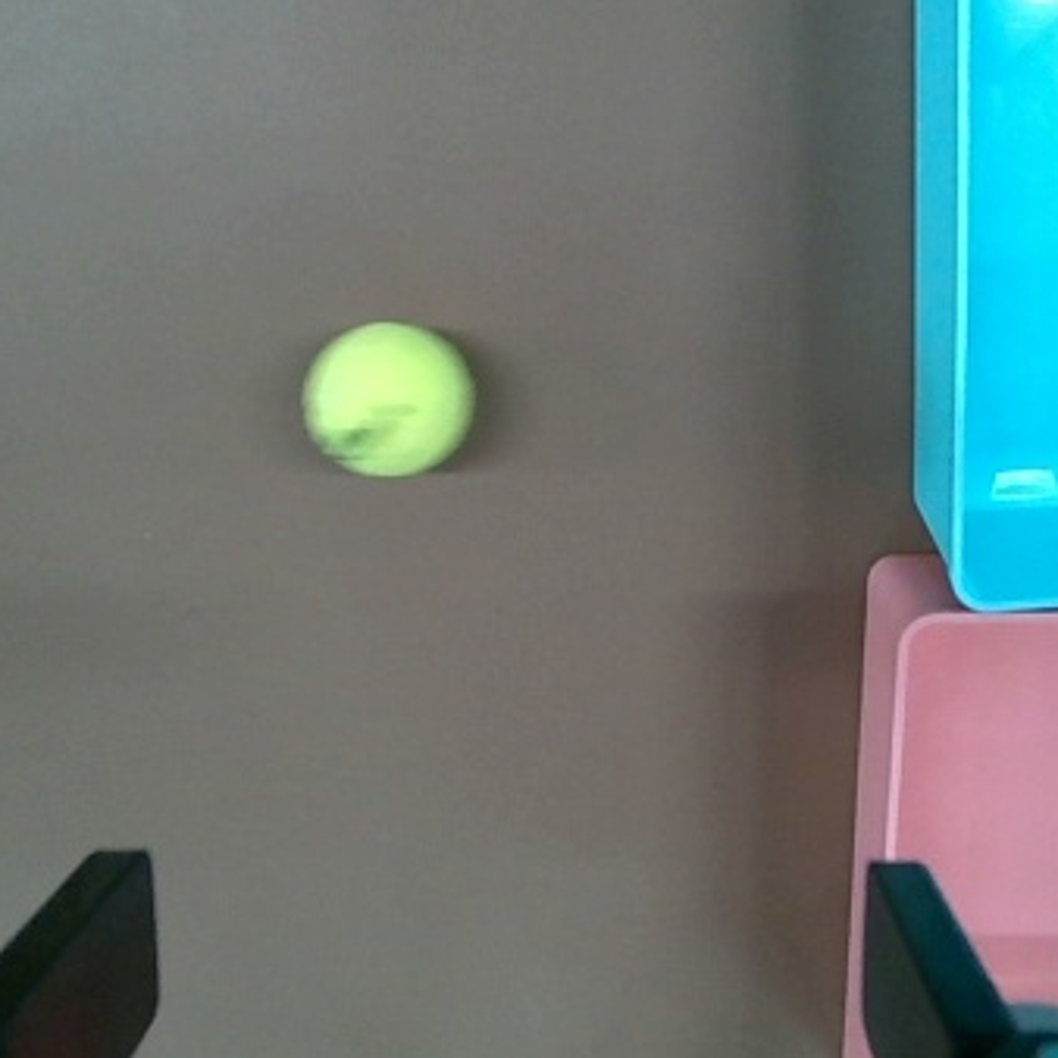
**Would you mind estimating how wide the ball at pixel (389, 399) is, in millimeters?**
74

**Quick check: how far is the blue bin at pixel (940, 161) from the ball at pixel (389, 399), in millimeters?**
238

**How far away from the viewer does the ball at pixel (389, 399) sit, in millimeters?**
498

